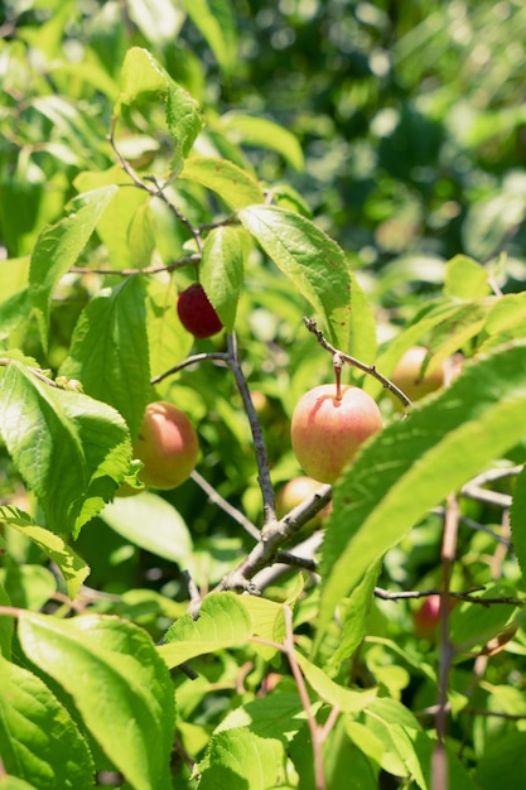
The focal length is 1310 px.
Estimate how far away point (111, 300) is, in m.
0.449
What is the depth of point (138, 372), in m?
0.438
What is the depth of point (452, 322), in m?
0.446
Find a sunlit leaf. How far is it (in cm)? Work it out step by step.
Position in the image: (305, 263)
Endpoints: (263, 206), (348, 341)
Apparent size = sqrt((348 - 263)^2 + (341 - 206)^2) = 160 px
True size ≈ 5.0 cm
Distance = focal length * true size / apparent size = 1310 * 5.0 / 160 = 40.9 cm
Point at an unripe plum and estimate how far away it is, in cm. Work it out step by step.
Position in the image: (332, 428)
Endpoints: (304, 470), (358, 388)
Apparent size = sqrt((358 - 304)^2 + (470 - 388)^2) = 98 px
True size ≈ 3.1 cm
Distance = focal length * true size / apparent size = 1310 * 3.1 / 98 = 41.4 cm
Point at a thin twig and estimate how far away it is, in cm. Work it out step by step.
Position in the image: (255, 434)
Endpoints: (230, 336), (273, 523)
Apparent size = sqrt((273 - 230)^2 + (523 - 336)^2) = 192 px
True size ≈ 6.3 cm
Distance = focal length * true size / apparent size = 1310 * 6.3 / 192 = 43.0 cm
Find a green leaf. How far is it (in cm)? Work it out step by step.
Position in the image: (63, 249)
Endpoints: (40, 338), (102, 187)
Apparent size = sqrt((102 - 40)^2 + (338 - 187)^2) = 163 px
True size ≈ 5.4 cm
Distance = focal length * true size / apparent size = 1310 * 5.4 / 163 = 43.4 cm
